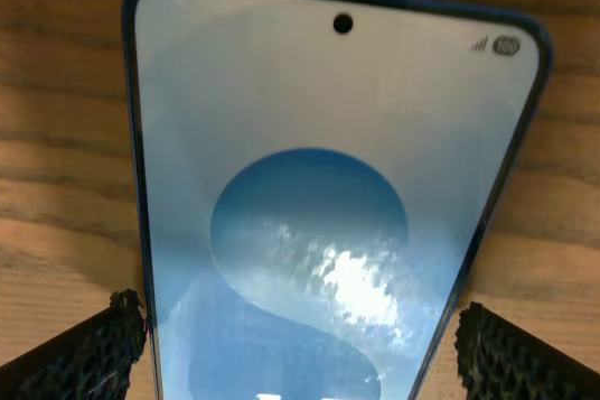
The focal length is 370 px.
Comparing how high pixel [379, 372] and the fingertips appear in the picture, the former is lower.
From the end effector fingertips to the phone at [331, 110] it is 6 cm.
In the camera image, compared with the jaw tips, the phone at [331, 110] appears higher.
